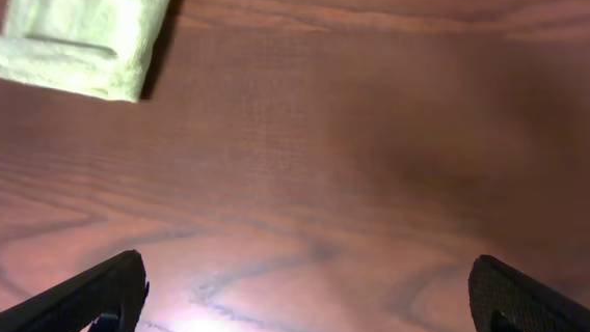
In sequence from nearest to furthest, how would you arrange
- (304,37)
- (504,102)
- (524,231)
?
(524,231)
(504,102)
(304,37)

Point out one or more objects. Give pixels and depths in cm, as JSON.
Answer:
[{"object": "cloth", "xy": [79, 29], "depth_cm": 30.1}]

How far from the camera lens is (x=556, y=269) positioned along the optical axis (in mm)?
218

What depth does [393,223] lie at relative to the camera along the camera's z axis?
0.240m

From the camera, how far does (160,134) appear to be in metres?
0.284

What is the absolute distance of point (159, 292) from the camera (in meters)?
0.253

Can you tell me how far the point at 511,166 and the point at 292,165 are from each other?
160 mm

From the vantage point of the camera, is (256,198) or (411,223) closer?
(411,223)

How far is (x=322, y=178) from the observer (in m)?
0.255

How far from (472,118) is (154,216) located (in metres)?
0.256

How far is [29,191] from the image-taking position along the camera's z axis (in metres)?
0.290

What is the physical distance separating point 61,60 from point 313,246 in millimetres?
254

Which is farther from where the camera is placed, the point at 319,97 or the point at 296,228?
the point at 319,97

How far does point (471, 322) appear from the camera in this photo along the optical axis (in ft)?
0.719

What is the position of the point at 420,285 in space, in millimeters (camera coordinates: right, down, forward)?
(86, 82, 229)

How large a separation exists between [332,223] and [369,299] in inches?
2.23

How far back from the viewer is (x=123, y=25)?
0.917 feet

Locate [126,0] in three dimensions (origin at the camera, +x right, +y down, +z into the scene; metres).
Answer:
(-0.146, -0.144, 0.290)
